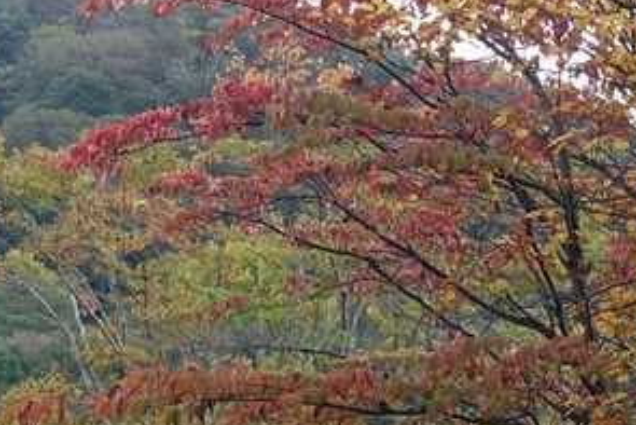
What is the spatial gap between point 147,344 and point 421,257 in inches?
302

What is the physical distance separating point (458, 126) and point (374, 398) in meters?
1.35

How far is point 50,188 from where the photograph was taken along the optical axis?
13.2m

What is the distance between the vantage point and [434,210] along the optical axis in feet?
21.4

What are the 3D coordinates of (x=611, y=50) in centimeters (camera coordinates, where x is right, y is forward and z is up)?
(109, 490, 60)

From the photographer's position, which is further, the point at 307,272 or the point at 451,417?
the point at 307,272

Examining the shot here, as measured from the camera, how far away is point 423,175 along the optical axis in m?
5.64

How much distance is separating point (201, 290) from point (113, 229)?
5.04 feet

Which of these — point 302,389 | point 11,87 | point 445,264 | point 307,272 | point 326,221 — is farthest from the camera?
point 11,87

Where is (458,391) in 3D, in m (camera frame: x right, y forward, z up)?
(0.43, 4.09, -0.55)

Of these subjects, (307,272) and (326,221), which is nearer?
(326,221)

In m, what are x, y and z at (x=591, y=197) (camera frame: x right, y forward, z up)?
(1.05, 5.05, 0.06)

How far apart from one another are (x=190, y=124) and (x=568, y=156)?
6.27 ft

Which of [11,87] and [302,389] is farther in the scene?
[11,87]

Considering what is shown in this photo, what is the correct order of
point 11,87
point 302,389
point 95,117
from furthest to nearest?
point 11,87, point 95,117, point 302,389

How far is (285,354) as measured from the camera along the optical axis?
458 inches

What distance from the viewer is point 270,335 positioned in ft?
41.6

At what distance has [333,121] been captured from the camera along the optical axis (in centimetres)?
498

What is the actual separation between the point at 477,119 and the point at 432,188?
2.89 feet

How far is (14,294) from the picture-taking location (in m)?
30.9

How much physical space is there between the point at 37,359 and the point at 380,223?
2164 cm

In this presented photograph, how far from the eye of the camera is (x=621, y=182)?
4967 mm

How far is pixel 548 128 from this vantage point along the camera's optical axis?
5056mm
